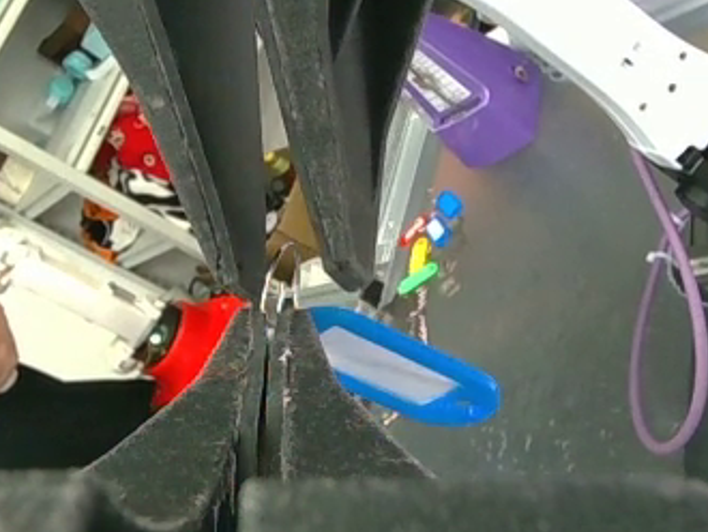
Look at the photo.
How far away from the viewer does the point at [314, 380] sit?
Answer: around 10.4 cm
nearer the camera? the point at [550, 490] or the point at [41, 31]
Answer: the point at [550, 490]
does the point at [106, 294] exceed 50 cm in distance from the camera
Answer: yes
Find the depth of the point at [172, 357].
Answer: around 106.3 cm
Find the real distance, not the image one, between the point at [106, 294] and the point at [314, 380].
Answer: around 100.9 cm
